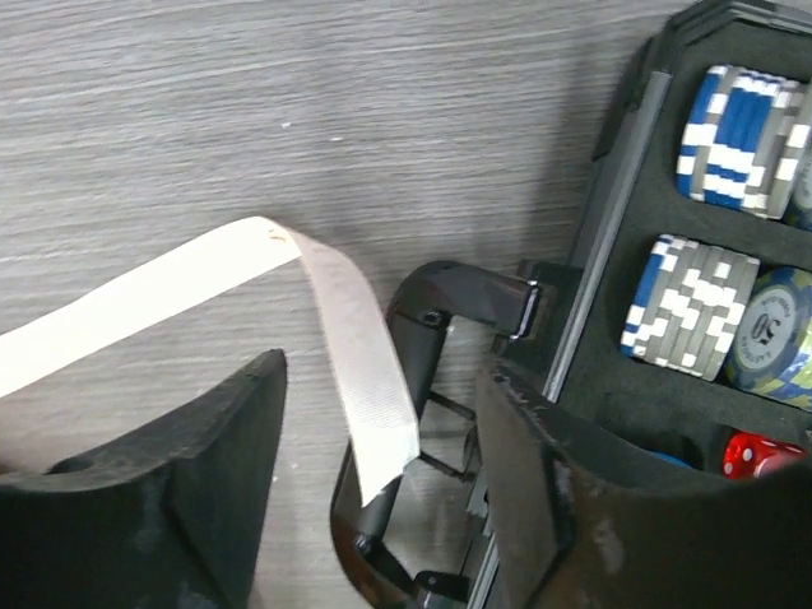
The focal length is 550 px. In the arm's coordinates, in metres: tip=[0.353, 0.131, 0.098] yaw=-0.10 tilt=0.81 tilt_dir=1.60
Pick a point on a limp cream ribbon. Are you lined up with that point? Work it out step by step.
Limp cream ribbon: at (237, 251)
Going straight down, the gripper lands at: (402, 340)
Offset right in the picture ≈ -0.073 m
Offset up in the picture ≈ 0.034 m
Picture right, in the arm's axes = (cos(yaw), sin(yaw)) = (cos(-0.10), sin(-0.10)) = (0.995, -0.100)
Picture up, in the arm's axes = (-sin(yaw), cos(yaw)) = (0.100, 0.995)
Move = offset right × picture right + offset up × picture up = -0.073 × (0.995, -0.100) + 0.034 × (0.100, 0.995) = (-0.069, 0.041) m
Goal = tip + move = (0.353, 0.131) + (-0.069, 0.041) = (0.284, 0.172) m
Distance to move = √((-0.069)² + 0.041²) = 0.080 m
Lined up (within 0.02 m)? 0.080 ≥ 0.02, so no
